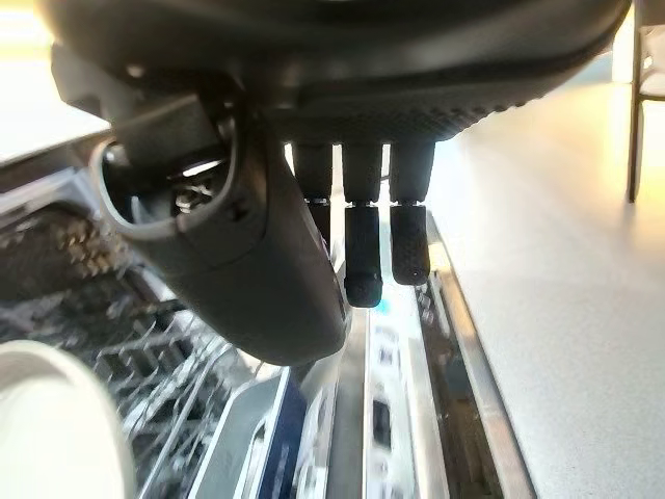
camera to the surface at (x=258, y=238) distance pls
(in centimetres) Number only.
5.8
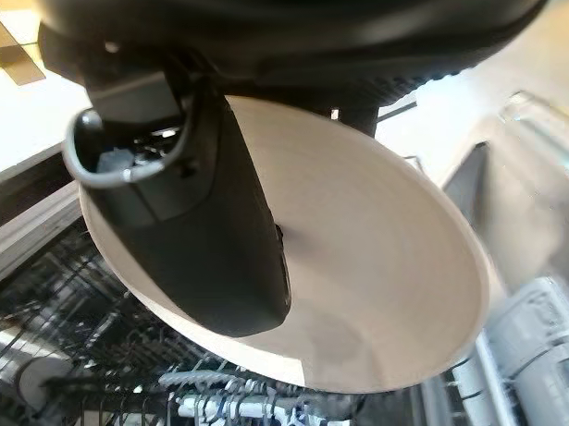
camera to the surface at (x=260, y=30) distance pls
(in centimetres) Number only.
4.5
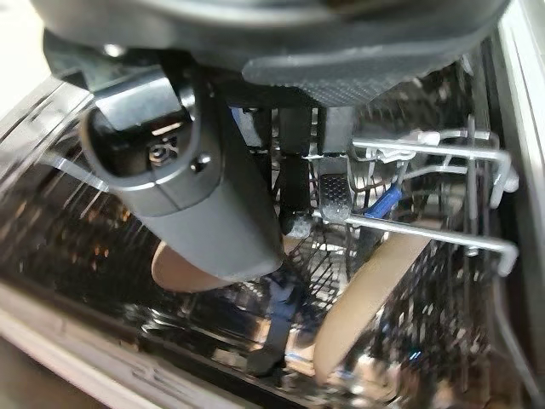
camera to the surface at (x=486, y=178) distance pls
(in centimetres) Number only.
17.0
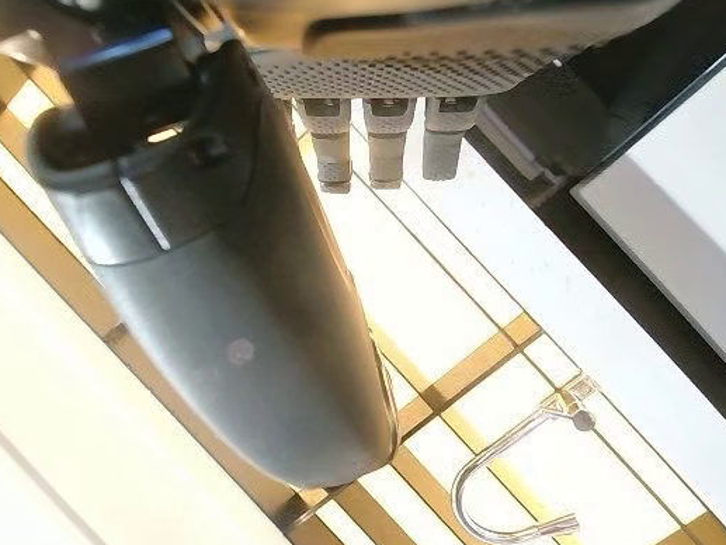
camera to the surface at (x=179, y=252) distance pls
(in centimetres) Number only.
5.6
